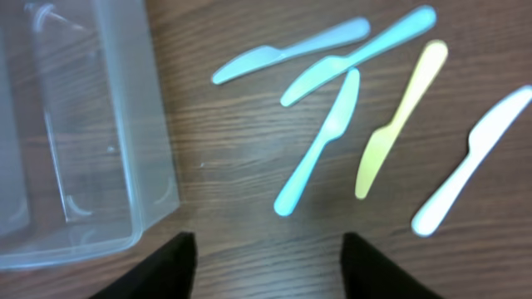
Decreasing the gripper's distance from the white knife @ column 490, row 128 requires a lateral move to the right.
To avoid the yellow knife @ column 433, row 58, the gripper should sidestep left.
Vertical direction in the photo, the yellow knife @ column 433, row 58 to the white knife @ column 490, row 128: down.
